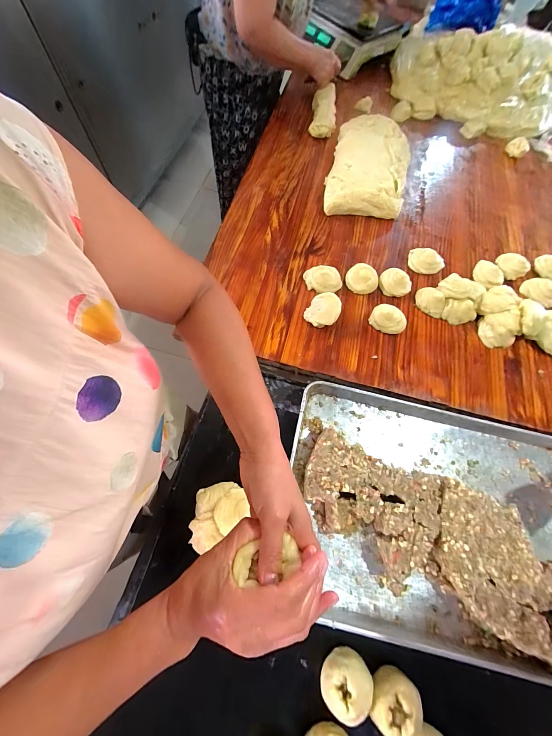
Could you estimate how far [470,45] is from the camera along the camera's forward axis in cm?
105.8

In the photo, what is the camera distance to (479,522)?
50.3 cm

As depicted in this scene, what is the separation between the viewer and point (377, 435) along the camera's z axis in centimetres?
61.1

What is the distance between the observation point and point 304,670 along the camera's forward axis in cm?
46.1

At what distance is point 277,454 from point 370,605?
43.2 cm

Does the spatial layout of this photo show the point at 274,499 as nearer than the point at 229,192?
Yes

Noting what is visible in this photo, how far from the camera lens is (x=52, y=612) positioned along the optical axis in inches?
8.03

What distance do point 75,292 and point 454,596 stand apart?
2.385 ft

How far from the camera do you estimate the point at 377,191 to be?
2.537 feet

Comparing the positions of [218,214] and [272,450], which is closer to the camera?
[272,450]

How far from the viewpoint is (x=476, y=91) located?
1.01 meters

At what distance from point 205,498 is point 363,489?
0.959 ft

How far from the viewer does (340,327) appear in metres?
0.67

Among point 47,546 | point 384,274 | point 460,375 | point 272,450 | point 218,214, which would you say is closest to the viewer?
point 47,546

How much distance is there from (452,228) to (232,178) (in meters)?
0.91

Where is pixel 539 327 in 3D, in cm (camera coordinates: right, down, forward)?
(61.7, -9.6, 65.4)

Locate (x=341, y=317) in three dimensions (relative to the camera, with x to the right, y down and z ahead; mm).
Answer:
(157, -123, 674)

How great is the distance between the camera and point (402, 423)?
0.62m

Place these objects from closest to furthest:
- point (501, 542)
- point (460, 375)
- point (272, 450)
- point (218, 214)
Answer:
point (272, 450), point (501, 542), point (460, 375), point (218, 214)

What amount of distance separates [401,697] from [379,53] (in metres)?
1.99

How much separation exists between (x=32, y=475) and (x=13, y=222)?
155 millimetres

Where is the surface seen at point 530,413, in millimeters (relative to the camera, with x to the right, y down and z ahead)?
(556, 99, 612)

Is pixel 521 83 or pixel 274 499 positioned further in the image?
pixel 521 83
